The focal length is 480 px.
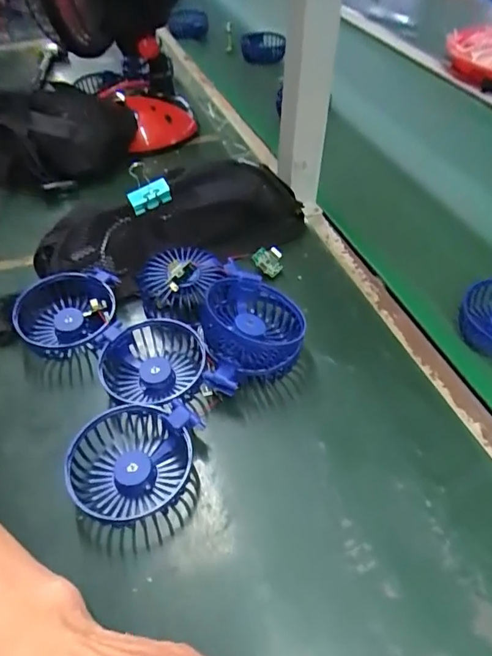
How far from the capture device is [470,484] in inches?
14.10

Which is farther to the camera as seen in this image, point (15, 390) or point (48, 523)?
point (15, 390)

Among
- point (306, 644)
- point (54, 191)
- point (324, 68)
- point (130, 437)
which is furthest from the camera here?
point (54, 191)

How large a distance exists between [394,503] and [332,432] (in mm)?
69

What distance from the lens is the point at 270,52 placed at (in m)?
0.936

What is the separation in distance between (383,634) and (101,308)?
353 mm

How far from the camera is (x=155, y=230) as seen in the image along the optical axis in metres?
0.513

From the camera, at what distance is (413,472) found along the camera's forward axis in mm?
366

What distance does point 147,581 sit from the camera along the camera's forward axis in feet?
1.074

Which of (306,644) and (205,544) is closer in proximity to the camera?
(306,644)

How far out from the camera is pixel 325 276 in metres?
0.506

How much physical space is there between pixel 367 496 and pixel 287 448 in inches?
2.69

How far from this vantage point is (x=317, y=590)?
31.8 cm

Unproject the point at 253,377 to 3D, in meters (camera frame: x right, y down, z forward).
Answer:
(0.006, 0.041, 0.404)

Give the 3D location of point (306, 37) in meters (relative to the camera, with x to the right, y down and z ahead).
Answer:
(0.057, -0.272, 0.453)

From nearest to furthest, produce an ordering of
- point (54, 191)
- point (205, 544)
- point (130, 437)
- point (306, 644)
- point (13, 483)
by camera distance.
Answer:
point (306, 644) → point (205, 544) → point (13, 483) → point (130, 437) → point (54, 191)

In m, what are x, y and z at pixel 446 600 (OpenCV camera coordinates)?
(0.129, 0.175, 0.311)

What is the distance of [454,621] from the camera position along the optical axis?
30.3 cm

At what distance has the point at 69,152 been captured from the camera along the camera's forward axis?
65.6 centimetres

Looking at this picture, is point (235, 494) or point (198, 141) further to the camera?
point (198, 141)

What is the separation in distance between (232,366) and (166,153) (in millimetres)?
390

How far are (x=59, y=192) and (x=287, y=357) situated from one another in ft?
1.338

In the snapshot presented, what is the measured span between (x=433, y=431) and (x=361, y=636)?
0.513ft
